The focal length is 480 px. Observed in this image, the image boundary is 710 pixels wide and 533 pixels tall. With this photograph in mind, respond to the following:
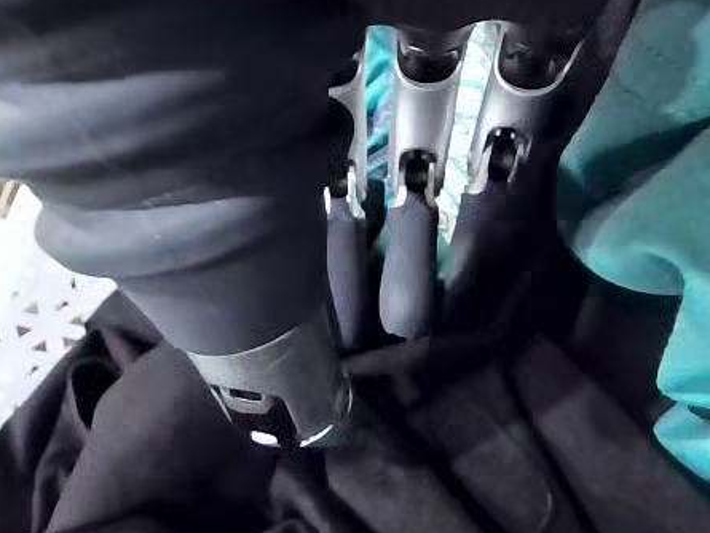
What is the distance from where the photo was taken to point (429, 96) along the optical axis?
3.85 inches

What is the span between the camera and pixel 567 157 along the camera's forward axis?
4.25 inches

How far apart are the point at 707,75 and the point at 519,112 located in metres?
0.030

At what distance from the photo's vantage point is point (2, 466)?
0.126 meters

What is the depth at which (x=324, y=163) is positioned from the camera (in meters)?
0.067

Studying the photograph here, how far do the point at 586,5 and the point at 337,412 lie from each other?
0.084 m

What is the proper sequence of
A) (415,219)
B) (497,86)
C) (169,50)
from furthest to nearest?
(415,219) → (497,86) → (169,50)

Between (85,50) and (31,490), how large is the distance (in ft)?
0.441

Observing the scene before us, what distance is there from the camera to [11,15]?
39 millimetres

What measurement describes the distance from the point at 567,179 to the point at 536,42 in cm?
3.7

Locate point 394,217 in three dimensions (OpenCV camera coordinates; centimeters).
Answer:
(1.0, -1.2, 12.0)

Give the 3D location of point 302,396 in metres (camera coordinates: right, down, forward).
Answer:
(-0.010, 0.025, 0.092)

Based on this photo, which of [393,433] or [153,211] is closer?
[153,211]

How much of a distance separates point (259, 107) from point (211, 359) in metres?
0.040

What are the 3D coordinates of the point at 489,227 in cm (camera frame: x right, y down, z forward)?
(3.0, -0.9, 11.3)

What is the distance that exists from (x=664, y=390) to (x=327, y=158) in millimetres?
83

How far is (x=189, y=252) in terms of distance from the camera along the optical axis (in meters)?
0.059

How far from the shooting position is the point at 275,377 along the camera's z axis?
82 mm

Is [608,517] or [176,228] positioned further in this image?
[608,517]

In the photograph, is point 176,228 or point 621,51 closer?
point 176,228

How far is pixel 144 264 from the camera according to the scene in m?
0.058

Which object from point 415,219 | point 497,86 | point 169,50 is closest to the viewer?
point 169,50

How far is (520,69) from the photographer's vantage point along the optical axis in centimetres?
9.0
